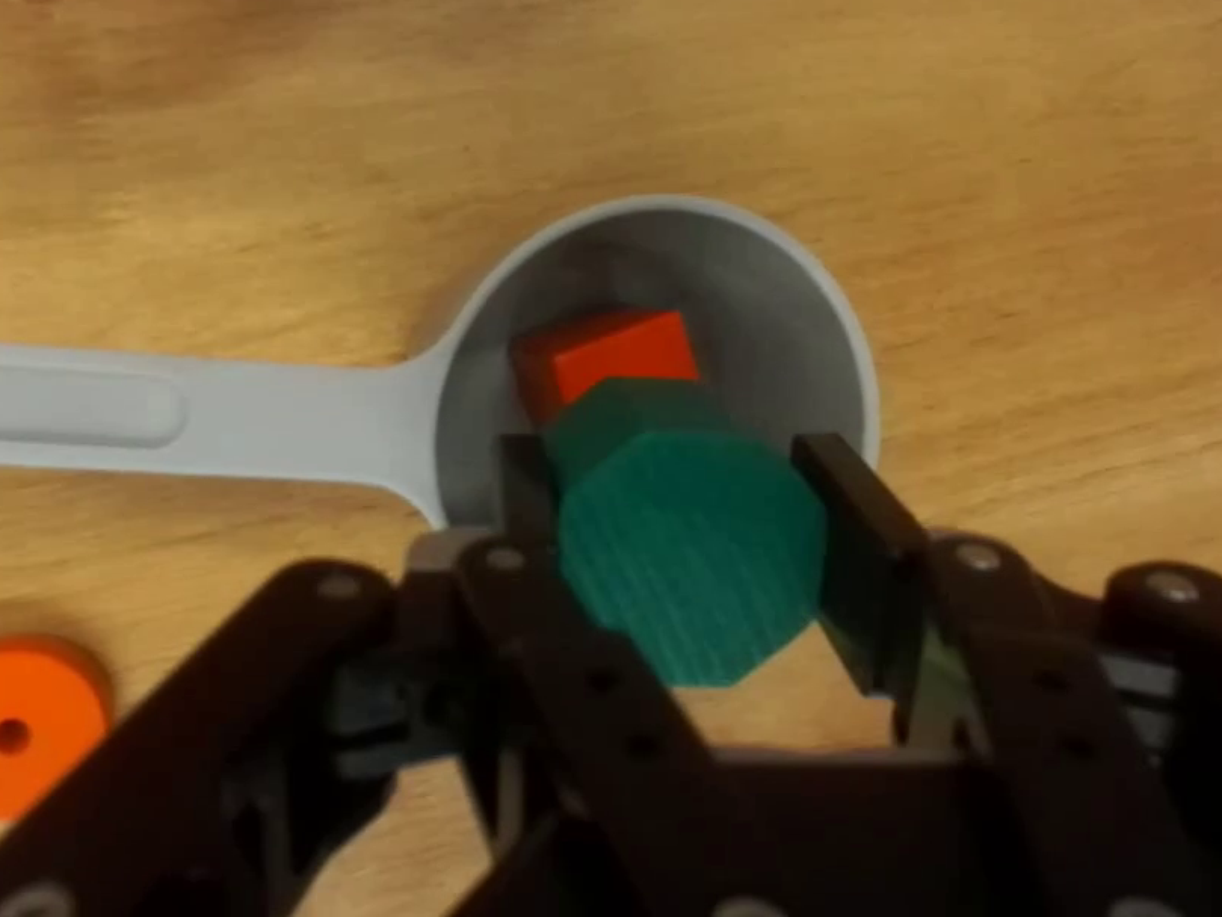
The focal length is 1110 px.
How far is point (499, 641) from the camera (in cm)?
10.6
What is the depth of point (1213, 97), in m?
0.286
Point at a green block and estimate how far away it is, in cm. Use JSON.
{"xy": [689, 540], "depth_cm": 15.1}
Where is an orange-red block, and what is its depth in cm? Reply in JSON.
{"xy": [627, 352], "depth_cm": 21.5}
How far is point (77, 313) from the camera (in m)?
0.224
